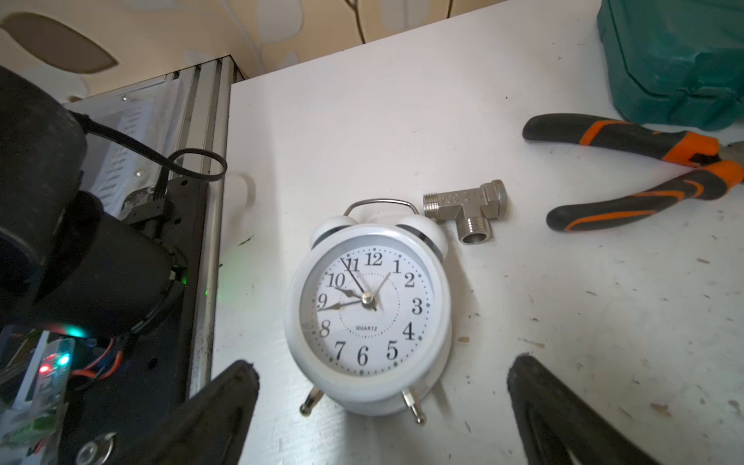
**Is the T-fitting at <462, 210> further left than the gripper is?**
no

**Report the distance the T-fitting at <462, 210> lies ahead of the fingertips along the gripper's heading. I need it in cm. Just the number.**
10.0

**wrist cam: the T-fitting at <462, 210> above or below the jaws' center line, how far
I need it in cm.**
1.9 up

